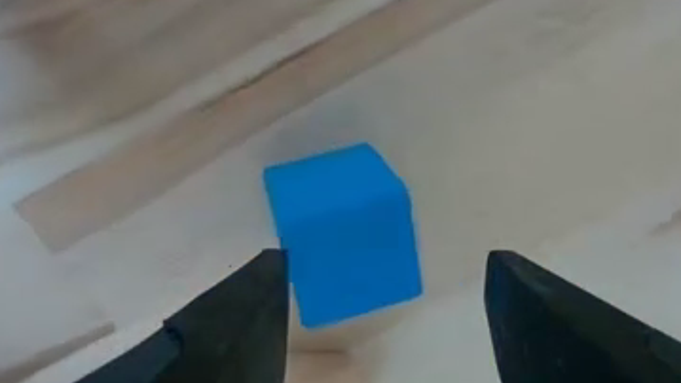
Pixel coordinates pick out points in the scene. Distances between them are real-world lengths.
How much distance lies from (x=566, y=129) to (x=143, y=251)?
12.8 centimetres

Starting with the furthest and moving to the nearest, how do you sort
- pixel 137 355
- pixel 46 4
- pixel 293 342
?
pixel 293 342
pixel 46 4
pixel 137 355

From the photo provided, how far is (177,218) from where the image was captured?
0.17 meters

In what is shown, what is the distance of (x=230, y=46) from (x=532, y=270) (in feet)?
0.31

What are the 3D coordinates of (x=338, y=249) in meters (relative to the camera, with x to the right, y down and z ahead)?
(0.000, 0.013, 0.141)

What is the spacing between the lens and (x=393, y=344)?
0.20 meters

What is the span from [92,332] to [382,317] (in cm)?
8.8

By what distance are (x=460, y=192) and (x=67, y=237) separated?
112 millimetres

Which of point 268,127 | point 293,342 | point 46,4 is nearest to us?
point 46,4

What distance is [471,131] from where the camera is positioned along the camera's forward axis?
176 mm

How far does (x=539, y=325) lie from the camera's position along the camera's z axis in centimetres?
8.6

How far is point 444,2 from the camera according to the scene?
158 mm

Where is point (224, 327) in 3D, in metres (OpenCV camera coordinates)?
(-0.014, 0.016, 0.075)

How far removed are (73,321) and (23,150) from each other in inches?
2.10

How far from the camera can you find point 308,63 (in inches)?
6.23

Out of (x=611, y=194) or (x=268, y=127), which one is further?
(x=611, y=194)

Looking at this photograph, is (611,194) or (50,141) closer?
(50,141)

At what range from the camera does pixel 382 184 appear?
0.14m

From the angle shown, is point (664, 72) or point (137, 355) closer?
point (137, 355)

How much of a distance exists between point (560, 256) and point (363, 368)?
75 millimetres

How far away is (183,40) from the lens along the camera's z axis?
15.0cm

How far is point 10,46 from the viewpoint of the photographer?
142mm

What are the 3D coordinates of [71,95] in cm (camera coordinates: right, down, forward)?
(-6.6, -2.3, 15.0)
